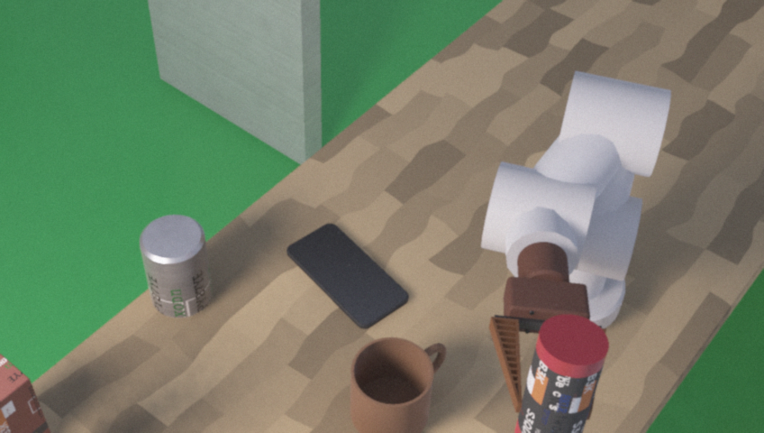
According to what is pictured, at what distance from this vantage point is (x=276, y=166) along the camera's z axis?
95.44 inches

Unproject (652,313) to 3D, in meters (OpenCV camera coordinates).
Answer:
(0.332, 0.119, 1.279)

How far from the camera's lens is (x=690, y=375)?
6.800 feet

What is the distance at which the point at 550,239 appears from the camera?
1.065 m

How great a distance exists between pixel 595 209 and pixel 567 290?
16.5cm

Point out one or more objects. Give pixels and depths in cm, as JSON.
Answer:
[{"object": "can", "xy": [177, 265], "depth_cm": 117.5}, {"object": "phone", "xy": [348, 275], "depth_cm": 129.3}]

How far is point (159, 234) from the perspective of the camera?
1.194 meters

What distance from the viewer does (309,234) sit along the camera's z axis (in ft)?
4.383

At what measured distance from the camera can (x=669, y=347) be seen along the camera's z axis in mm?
1246

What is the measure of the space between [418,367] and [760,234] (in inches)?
20.66

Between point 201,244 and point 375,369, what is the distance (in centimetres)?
24.3

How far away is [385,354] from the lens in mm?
1164

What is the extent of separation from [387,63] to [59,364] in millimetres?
1634

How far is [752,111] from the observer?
1.536 metres

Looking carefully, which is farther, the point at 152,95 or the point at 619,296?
the point at 152,95

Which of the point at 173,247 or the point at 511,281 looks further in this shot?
the point at 173,247

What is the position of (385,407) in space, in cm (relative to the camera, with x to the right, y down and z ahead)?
(0.3, 19.9, 108.9)

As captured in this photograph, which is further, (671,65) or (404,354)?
(671,65)
